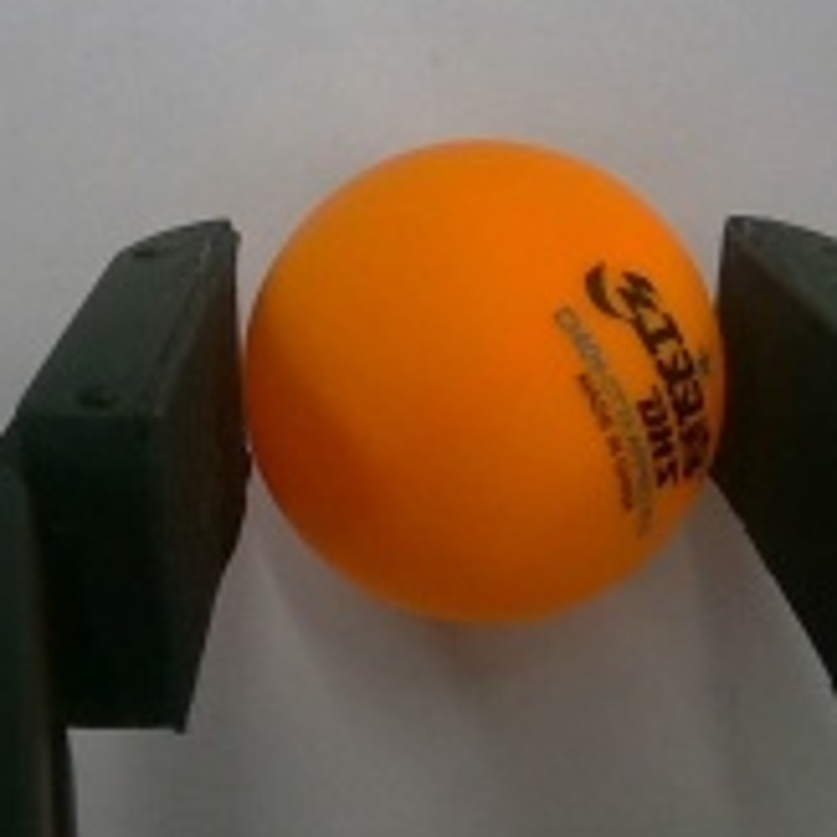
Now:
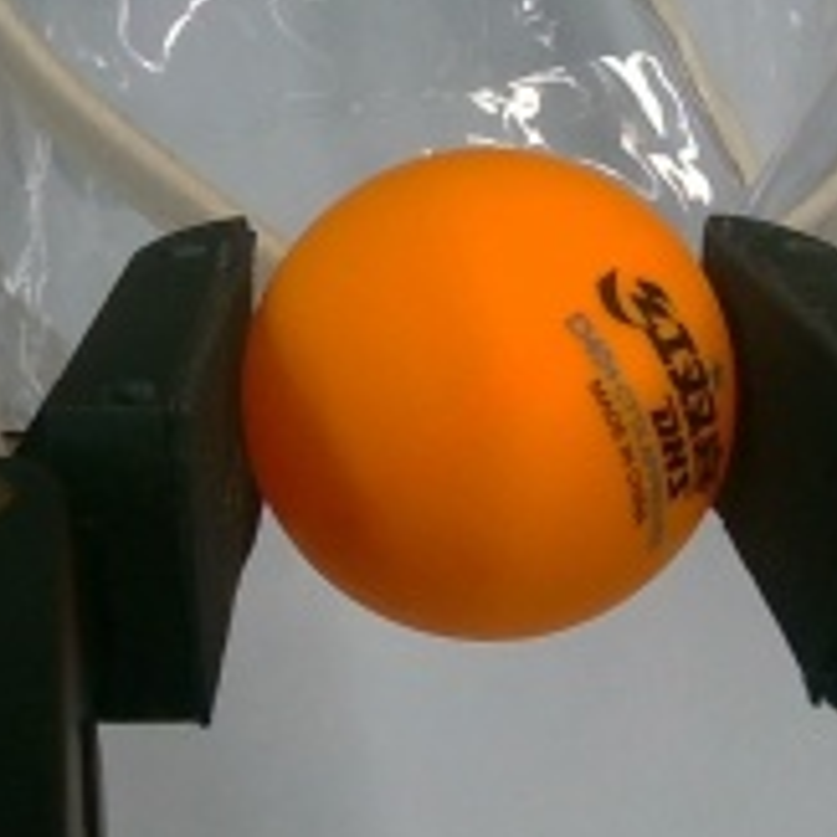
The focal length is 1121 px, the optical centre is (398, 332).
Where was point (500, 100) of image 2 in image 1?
out of view
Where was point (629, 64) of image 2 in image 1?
out of view
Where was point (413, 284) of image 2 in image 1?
moved
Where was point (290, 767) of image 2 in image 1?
out of view
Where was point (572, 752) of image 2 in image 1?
out of view
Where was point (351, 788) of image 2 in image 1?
out of view
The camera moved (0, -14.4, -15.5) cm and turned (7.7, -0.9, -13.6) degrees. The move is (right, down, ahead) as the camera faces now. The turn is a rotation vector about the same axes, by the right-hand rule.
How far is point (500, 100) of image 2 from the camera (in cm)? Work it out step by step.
Match in image 1: out of view, so can't triangulate
Depth ≈ 36.5 cm
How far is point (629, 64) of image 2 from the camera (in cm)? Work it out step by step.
Match in image 1: out of view, so can't triangulate
Depth ≈ 37.1 cm
